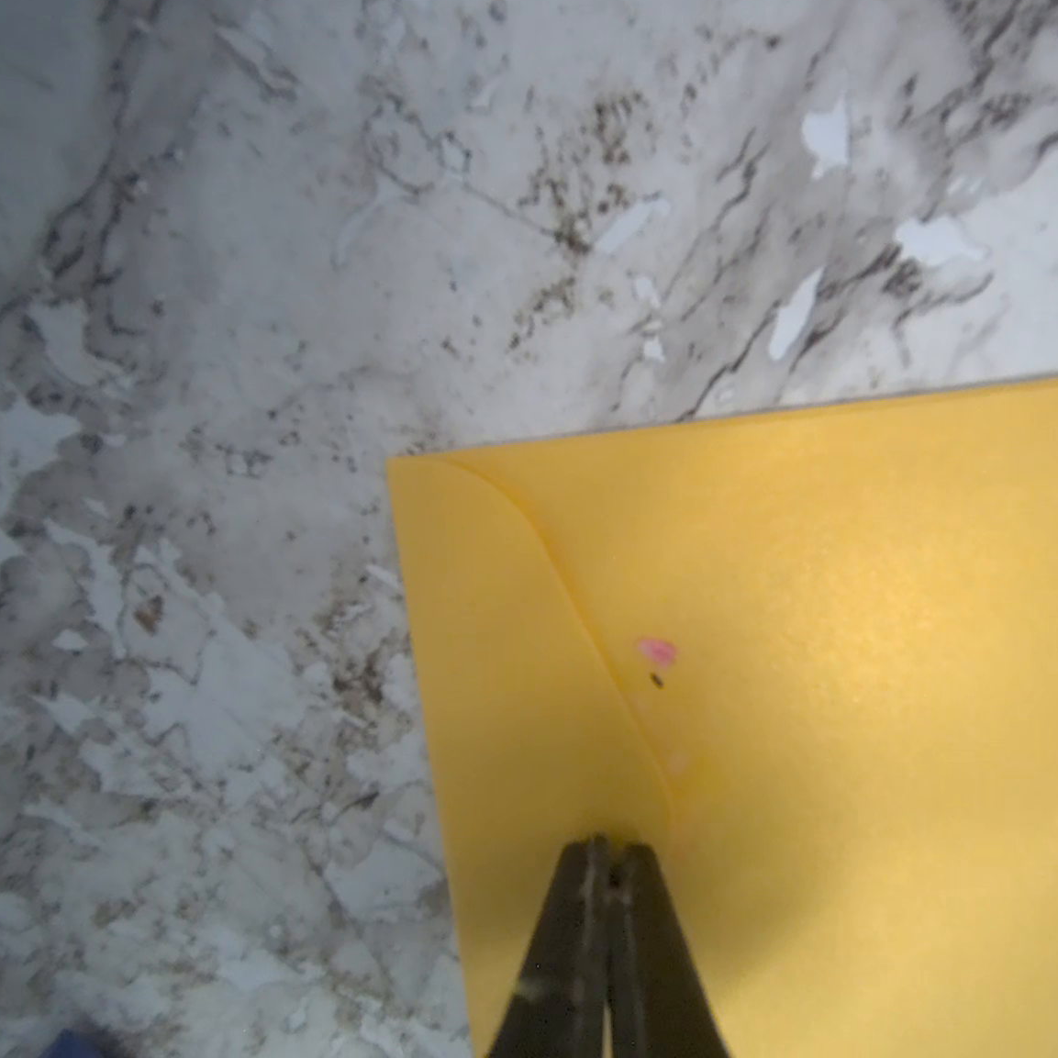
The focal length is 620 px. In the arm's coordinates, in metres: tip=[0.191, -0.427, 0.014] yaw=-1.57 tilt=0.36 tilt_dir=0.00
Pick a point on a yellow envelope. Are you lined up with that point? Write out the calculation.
Yellow envelope: pixel (856, 625)
Where the gripper would land: (602, 865)
Error right in the picture ≈ 0.036 m
Error up in the picture ≈ 0.037 m
Picture right, in the arm's axes = (cos(yaw), sin(yaw)) = (cos(-1.57), sin(-1.57)) = (0.001, -1.000)
Picture up, in the arm's axes = (-sin(yaw), cos(yaw)) = (1.000, 0.001)
Move = error right × picture right + error up × picture up = 0.036 × (0.001, -1.000) + 0.037 × (1.000, 0.001) = (0.037, -0.036) m
Target = tip + move = (0.191, -0.427) + (0.037, -0.036) = (0.228, -0.463) m
Distance to move = √(0.037² + (-0.036)²) = 0.052 m
Lined up (within 0.02 m)? 0.052 ≥ 0.02, so no
